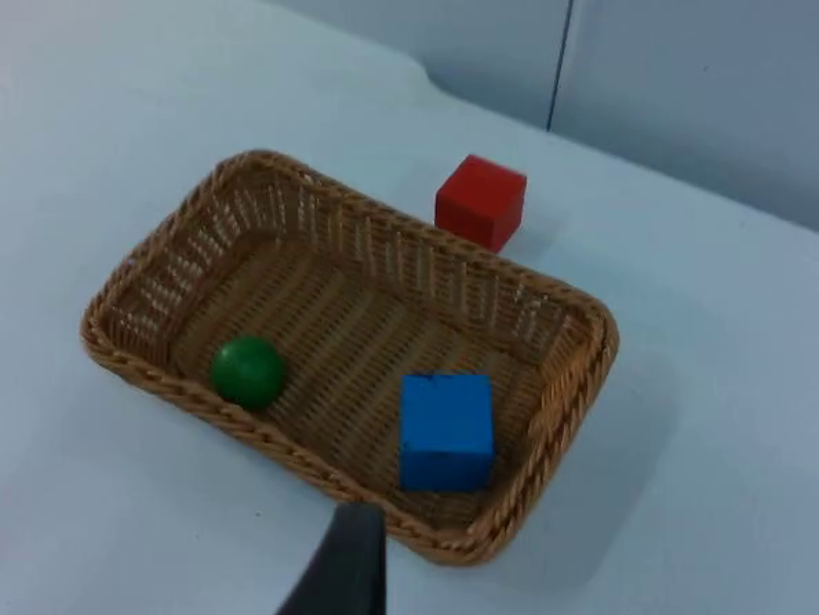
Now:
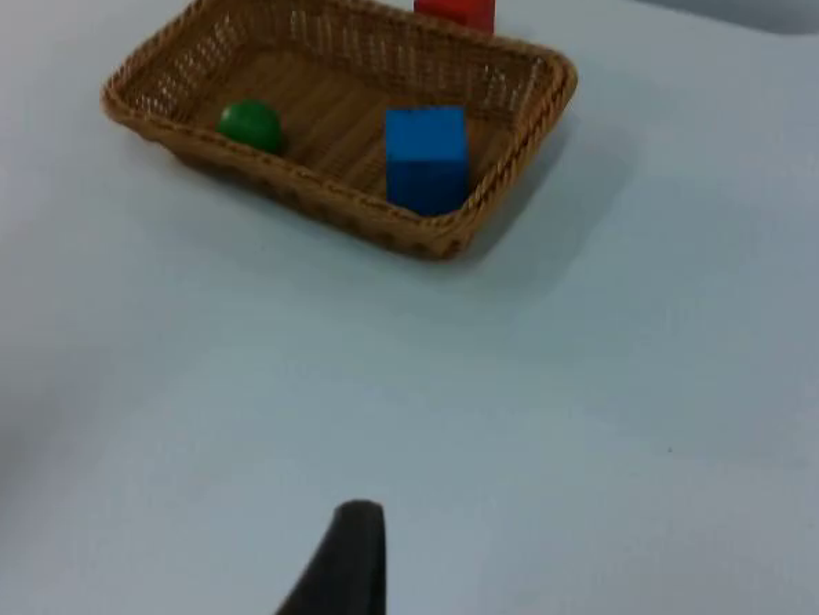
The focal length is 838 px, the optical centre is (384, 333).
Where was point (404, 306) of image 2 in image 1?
[416, 613]
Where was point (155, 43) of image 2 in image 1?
[144, 253]
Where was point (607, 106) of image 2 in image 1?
[644, 331]
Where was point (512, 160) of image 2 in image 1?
[544, 457]
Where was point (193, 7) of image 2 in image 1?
[189, 203]
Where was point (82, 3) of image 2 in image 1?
[67, 148]
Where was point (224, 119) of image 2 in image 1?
[220, 359]
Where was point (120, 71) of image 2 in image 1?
[104, 292]
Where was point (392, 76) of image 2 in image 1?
[408, 288]
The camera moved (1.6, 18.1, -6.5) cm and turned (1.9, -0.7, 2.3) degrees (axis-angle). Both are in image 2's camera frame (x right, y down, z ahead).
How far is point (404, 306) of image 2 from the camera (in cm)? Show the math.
Match in image 1: (416, 613)
Lens distortion: small
Corrected for the turn = (416, 613) rotated by (-1.9, 0.7, -2.3) degrees = (439, 643)
Shift in y = 643 − 306 = 337 px
Pixels from centre = 643 − 333 = 310 px
Depth = (focal length × move down − pixels from centre × move ahead) ÷ shift = (838 × 18.1 − 310 × (-6.5)) ÷ 337 = (15167.8 − (-2015)) ÷ 337 = 17182.8 ÷ 337 = 51.0 cm
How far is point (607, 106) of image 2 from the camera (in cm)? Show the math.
Match in image 1: (644, 331)
Lens distortion: small
Corrected for the turn = (644, 331) rotated by (-1.9, 0.7, -2.3) degrees = (656, 348)
Shift in y = 348 − 106 = 242 px
Pixels from centre = 348 − 333 = 15 px
Depth = (focal length × move down − pixels from centre × move ahead) ÷ shift = (838 × 18.1 − 15 × (-6.5)) ÷ 242 = (15167.8 − (-97.5)) ÷ 242 = 15265.3 ÷ 242 = 63.1 cm
